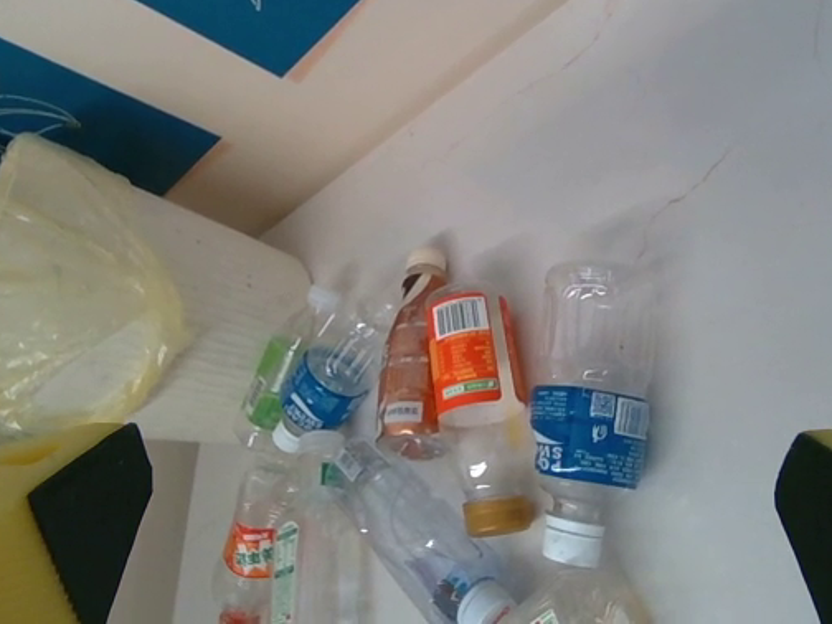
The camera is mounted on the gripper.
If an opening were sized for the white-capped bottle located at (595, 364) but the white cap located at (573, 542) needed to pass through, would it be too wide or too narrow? Too wide
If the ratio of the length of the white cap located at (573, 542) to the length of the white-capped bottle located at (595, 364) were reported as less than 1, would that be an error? No
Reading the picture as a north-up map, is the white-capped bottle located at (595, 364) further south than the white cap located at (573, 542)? No
